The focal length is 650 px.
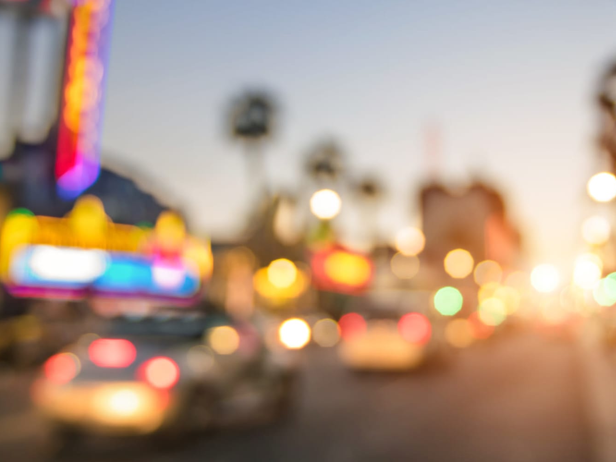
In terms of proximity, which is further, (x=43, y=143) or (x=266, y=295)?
(x=266, y=295)

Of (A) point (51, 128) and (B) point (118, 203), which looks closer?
(A) point (51, 128)

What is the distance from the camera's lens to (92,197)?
2853 centimetres

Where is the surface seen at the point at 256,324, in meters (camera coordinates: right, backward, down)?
(-0.86, -10.99, 1.56)

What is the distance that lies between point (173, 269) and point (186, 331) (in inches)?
1014

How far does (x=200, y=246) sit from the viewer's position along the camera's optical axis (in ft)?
118

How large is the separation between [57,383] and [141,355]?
964 millimetres

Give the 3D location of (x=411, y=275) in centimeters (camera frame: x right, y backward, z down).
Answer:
(919, -5688, 396)

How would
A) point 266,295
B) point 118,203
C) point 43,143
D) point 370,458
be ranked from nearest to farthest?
point 370,458
point 43,143
point 118,203
point 266,295

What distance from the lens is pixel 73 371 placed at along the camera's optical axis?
24.6ft

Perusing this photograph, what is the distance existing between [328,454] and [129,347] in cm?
254

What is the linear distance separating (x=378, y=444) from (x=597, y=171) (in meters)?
11.7

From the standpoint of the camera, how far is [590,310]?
60.8 metres

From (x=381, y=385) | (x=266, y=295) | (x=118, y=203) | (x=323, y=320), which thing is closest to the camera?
(x=381, y=385)

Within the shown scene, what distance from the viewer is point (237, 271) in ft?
176

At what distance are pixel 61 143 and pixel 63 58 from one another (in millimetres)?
2448

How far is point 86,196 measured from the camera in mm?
28277

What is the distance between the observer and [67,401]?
285 inches

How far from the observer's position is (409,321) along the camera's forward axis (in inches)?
630

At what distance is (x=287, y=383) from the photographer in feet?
33.2

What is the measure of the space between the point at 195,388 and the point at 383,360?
29.0ft

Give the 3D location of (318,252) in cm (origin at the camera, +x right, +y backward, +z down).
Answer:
(83, -4843, 164)

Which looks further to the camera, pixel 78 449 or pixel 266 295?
pixel 266 295
